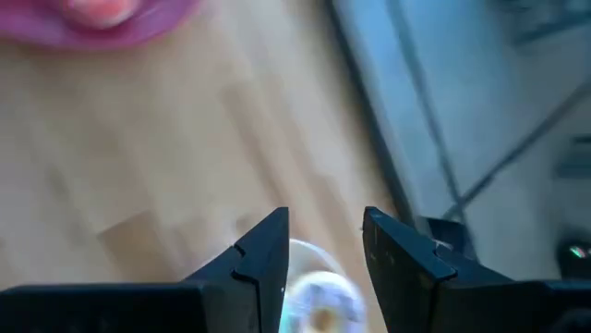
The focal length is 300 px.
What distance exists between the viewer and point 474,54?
2147 millimetres

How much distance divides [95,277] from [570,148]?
4083 mm

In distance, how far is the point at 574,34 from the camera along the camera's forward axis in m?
2.944

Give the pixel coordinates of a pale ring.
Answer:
[314,301]

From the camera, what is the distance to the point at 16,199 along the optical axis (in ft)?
0.625

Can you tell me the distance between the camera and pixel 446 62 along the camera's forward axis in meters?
1.971

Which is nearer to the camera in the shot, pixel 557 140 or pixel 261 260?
pixel 261 260

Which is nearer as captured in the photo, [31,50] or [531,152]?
[31,50]

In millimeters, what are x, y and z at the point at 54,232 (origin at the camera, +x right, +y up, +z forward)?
(-166, -44, 200)

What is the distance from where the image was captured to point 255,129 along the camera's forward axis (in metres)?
0.279

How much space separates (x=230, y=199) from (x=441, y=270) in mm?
223

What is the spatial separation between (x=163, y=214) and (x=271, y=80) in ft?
0.507

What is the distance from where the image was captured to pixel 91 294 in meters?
0.035

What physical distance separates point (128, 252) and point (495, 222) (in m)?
2.630

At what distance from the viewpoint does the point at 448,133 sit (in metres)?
1.960

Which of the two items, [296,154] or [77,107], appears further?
[296,154]

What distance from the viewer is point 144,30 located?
0.214 m

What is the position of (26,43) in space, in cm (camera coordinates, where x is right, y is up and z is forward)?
(-17.9, 8.1, 19.5)
